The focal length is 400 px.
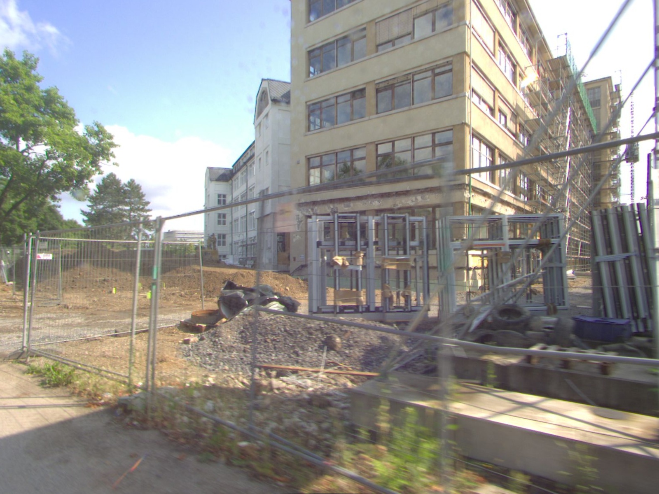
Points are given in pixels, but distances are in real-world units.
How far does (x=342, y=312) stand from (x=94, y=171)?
20.1 m

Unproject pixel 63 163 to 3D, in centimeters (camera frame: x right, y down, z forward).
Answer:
(-1317, -397, 2002)

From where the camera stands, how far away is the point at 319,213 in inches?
1130

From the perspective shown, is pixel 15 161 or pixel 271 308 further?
pixel 15 161

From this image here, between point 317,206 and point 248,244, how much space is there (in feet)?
133

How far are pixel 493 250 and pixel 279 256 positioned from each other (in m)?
34.5

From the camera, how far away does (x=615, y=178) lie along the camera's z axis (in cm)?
6116

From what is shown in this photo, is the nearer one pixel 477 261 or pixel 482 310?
pixel 482 310

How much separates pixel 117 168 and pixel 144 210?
197ft

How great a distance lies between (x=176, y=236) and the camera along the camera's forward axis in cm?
405

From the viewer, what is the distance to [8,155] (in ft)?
62.7

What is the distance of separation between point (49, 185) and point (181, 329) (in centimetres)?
1579

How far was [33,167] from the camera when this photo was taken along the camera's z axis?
82.6ft

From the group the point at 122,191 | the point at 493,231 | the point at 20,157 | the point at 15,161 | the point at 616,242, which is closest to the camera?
the point at 616,242

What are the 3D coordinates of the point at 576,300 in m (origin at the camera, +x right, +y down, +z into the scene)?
(11.02, 2.30, 18.10)

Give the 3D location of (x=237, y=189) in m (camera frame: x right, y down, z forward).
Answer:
(-17.29, -10.33, 76.24)

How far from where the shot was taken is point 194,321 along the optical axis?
8.67 metres

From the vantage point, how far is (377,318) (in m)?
8.91

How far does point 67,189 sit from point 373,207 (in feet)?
58.6

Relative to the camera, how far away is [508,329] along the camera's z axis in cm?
560

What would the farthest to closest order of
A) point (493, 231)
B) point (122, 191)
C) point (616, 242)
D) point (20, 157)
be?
1. point (122, 191)
2. point (20, 157)
3. point (493, 231)
4. point (616, 242)

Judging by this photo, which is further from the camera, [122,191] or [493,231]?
[122,191]

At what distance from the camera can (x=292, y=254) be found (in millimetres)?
30207
